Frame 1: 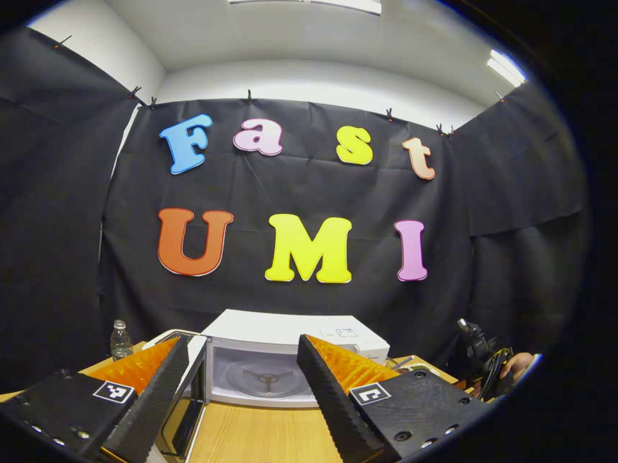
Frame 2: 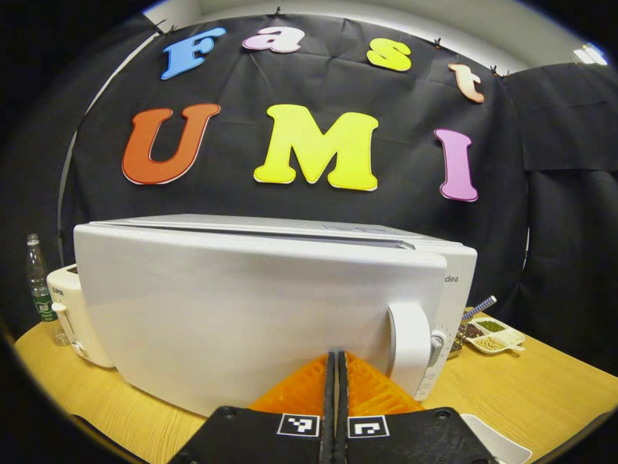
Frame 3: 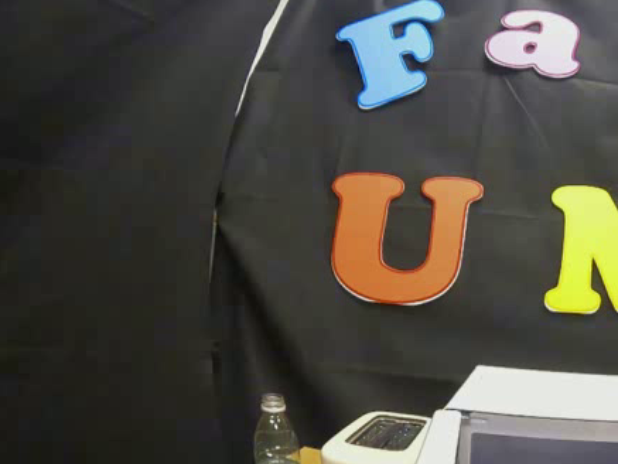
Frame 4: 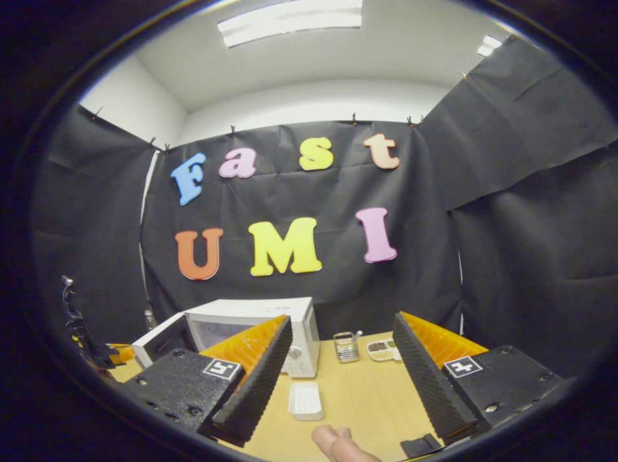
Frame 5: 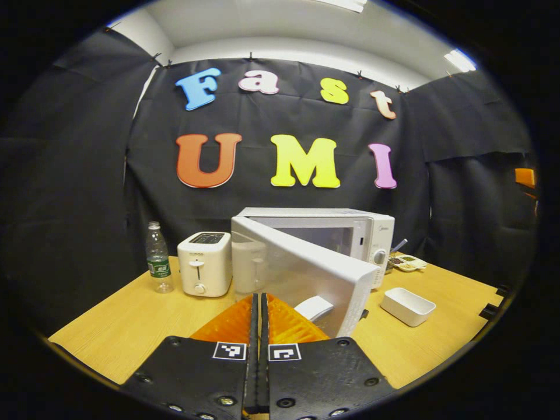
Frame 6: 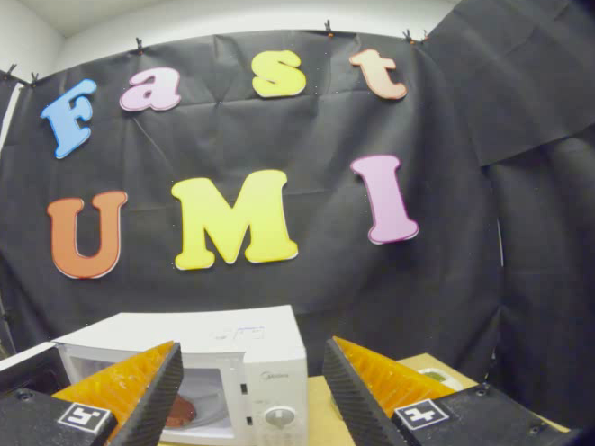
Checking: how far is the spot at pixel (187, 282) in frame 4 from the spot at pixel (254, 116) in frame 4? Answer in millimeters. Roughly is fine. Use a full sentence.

The segment joining the spot at pixel (187, 282) in frame 4 and the spot at pixel (254, 116) in frame 4 has a length of 1374 mm.

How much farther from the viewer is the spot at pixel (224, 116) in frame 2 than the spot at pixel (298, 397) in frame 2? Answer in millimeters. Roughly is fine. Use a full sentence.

Taking the spot at pixel (298, 397) in frame 2 as the reference, the spot at pixel (224, 116) in frame 2 is farther away by 487 mm.

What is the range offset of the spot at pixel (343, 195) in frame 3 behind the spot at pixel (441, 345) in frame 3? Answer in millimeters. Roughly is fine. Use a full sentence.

Along the optical axis, the spot at pixel (343, 195) in frame 3 is offset behind the spot at pixel (441, 345) in frame 3 by 133 mm.

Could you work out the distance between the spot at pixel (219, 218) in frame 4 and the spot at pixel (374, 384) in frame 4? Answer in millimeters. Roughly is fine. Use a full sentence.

The actual distance between the spot at pixel (219, 218) in frame 4 and the spot at pixel (374, 384) in frame 4 is close to 1073 mm.

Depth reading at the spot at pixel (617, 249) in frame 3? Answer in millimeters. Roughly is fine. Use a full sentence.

From the lens, the spot at pixel (617, 249) in frame 3 is about 690 mm away.

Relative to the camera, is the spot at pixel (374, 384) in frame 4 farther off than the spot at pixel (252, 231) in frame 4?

no

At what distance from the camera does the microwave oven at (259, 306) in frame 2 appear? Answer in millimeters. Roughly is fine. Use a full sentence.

Measured from the camera, the microwave oven at (259, 306) in frame 2 is 135 mm away.

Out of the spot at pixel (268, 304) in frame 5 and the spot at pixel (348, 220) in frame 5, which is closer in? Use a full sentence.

Of the spot at pixel (348, 220) in frame 5 and the spot at pixel (268, 304) in frame 5, the one nearer the lens is the spot at pixel (268, 304) in frame 5.

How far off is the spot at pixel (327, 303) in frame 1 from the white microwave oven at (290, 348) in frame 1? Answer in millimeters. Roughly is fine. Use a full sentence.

The estimated distance from the spot at pixel (327, 303) in frame 1 to the white microwave oven at (290, 348) in frame 1 is 446 mm.

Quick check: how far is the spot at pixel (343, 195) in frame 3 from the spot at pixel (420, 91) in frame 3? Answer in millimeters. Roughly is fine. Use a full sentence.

The spot at pixel (420, 91) in frame 3 lies at a distance from the spot at pixel (343, 195) in frame 3 of about 303 mm.

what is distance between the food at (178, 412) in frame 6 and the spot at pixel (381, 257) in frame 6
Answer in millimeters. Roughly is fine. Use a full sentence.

The 3D distance between the food at (178, 412) in frame 6 and the spot at pixel (381, 257) in frame 6 comes to 700 mm.

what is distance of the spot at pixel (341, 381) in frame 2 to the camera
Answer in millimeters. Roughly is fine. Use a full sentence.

Looking through the camera, the spot at pixel (341, 381) in frame 2 is about 98 mm away.

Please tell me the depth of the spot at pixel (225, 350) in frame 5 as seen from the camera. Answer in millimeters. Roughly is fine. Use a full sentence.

The spot at pixel (225, 350) in frame 5 is at a depth of 58 mm.

